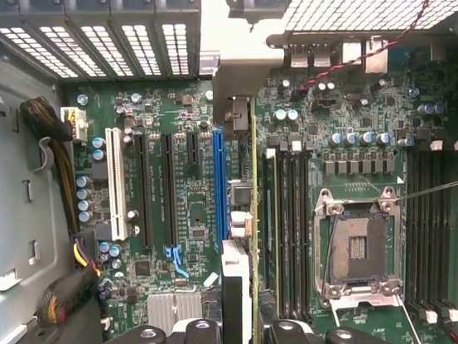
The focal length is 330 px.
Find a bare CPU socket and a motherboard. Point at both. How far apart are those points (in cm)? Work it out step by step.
Bare CPU socket: pixel (361, 249), depth ~ 27.9 cm
Motherboard: pixel (178, 224), depth ~ 26.9 cm
Offset across the image ~ 15.8 cm
Depth offset = 27.9 - 26.9 = 1.0 cm
Straight-line distance = sqrt(offset across the image**2 + depth offset**2) = sqrt(15.8**2 + 1.0**2) = 15.8 cm
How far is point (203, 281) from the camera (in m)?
0.274
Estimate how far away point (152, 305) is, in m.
0.268
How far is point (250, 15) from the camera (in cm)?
15.7
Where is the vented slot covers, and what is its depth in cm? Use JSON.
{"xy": [96, 41], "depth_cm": 17.9}
